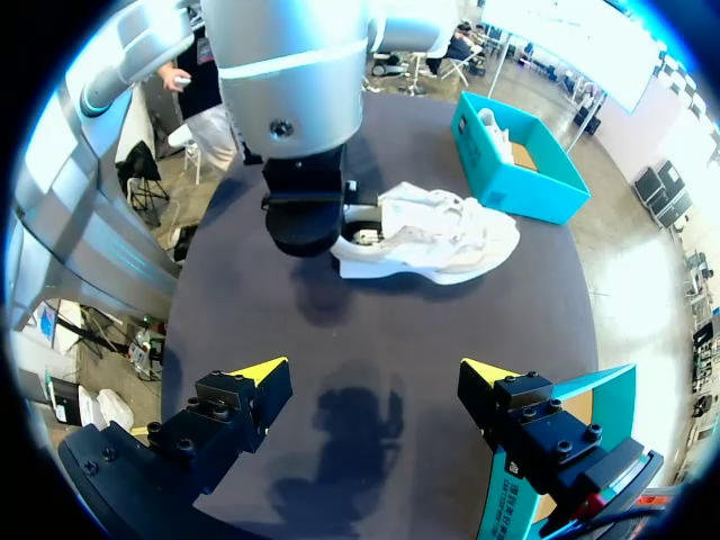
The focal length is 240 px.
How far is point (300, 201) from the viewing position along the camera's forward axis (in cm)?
19.6

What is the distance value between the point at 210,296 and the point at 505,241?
0.518 m

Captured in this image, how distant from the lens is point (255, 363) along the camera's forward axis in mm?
338

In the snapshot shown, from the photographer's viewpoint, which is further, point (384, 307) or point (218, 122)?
point (218, 122)

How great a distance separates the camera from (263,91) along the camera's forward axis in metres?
0.087

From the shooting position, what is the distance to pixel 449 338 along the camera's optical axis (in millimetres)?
377

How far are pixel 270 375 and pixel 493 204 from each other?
542mm

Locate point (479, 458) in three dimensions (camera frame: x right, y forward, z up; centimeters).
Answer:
(17.9, 29.0, -31.4)

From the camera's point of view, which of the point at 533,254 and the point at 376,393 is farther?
the point at 533,254

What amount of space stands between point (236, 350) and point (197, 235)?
0.953ft

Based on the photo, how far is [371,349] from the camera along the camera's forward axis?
36.3 cm

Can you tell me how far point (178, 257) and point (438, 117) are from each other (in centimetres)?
124.5

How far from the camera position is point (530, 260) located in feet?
1.477

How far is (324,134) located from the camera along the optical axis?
0.129 meters

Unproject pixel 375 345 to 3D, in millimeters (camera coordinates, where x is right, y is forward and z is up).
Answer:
(-1, 366, -110)

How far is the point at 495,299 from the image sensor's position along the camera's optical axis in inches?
16.09

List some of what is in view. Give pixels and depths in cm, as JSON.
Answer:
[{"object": "white shoe", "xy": [433, 239], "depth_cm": 28.0}]

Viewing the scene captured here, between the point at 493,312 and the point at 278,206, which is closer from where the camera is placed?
the point at 278,206
